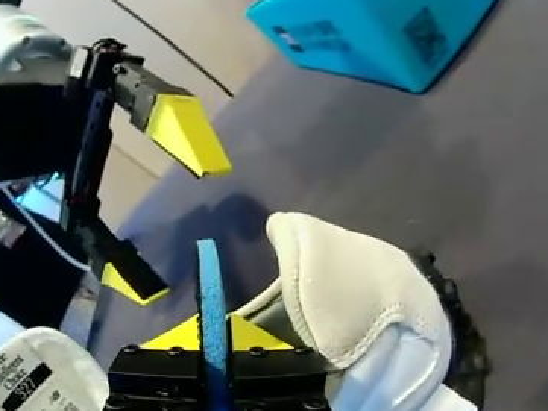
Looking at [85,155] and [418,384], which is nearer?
[418,384]

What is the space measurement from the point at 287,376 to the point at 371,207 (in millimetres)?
191

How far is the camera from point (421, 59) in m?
0.246

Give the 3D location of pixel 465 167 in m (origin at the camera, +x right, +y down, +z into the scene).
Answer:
(0.133, -0.025, 0.192)

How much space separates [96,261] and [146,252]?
1.349 feet

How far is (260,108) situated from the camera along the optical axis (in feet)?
1.868

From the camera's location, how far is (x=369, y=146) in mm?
282

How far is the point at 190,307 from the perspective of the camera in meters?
0.335

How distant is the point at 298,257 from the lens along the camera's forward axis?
0.080m

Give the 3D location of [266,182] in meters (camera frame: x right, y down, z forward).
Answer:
(-0.009, -0.027, 0.383)

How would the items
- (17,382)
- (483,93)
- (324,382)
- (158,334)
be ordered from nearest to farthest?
(324,382) → (17,382) → (483,93) → (158,334)

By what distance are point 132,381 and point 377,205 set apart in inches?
8.27

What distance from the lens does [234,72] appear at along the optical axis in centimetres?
149.5

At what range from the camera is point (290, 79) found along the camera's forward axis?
54.5 centimetres

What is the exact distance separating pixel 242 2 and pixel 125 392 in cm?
171.0

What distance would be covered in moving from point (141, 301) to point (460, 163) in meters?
0.223

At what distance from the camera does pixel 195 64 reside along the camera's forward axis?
4.706ft

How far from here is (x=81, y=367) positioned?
0.120 metres

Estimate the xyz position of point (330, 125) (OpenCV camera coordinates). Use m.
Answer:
(0.066, -0.090, 0.354)

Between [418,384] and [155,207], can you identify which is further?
[155,207]

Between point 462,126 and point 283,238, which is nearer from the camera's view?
point 283,238

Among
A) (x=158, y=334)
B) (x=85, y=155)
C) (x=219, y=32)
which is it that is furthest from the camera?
(x=219, y=32)

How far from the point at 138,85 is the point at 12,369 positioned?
15.3cm
